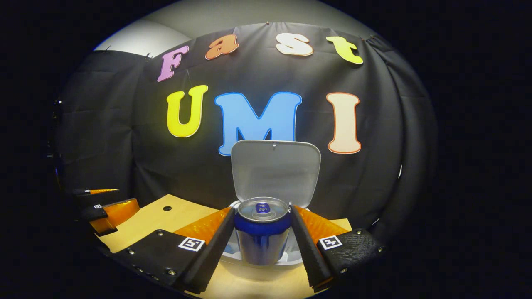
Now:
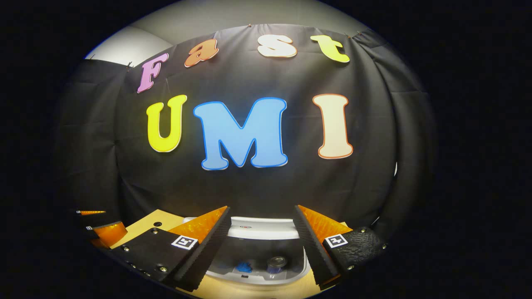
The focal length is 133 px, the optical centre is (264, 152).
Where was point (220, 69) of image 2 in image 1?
[240, 63]
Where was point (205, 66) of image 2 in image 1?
[225, 59]
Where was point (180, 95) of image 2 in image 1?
[201, 85]
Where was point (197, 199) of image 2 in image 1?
[209, 184]
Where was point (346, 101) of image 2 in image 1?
[357, 100]
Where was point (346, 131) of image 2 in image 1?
[356, 129]
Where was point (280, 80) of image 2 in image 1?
[297, 77]
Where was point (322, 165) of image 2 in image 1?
[332, 158]
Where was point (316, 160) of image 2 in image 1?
[326, 154]
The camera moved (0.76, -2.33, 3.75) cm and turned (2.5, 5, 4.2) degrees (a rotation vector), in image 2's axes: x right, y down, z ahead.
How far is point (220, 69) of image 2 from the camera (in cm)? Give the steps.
Match in image 1: (240, 63)
Lens distortion: too large to triangulate
Depth by eye ≈ 45.5 cm
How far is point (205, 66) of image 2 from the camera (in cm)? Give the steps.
Match in image 1: (225, 59)
Lens distortion: too large to triangulate
Depth by eye ≈ 45.6 cm
